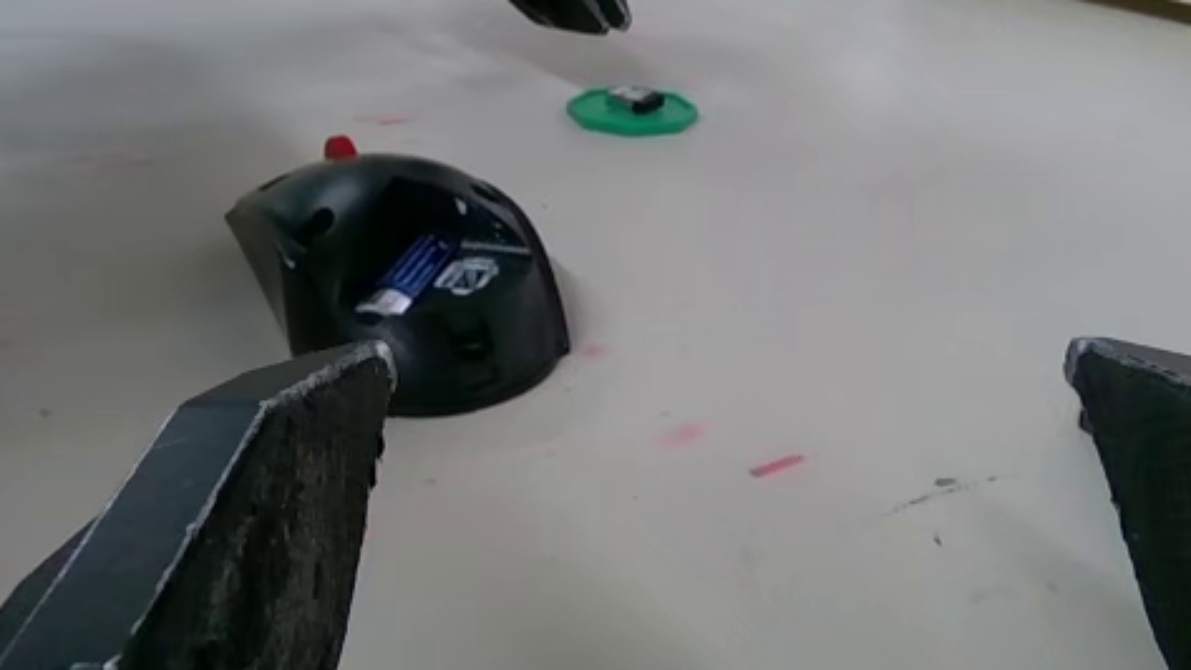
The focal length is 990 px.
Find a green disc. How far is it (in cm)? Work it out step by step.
Position in the image: (605, 109)
Edge pixels: (570, 112), (696, 112)
Size in pixels = 696 - 570 = 126 px
Actual size ≈ 4.6 cm
Distance from the camera = focal length * actual size / size in pixels = 990 * 4.6 / 126 = 36.1 cm
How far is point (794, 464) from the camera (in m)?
0.187
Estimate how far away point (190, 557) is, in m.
0.062
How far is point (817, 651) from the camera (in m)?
0.146
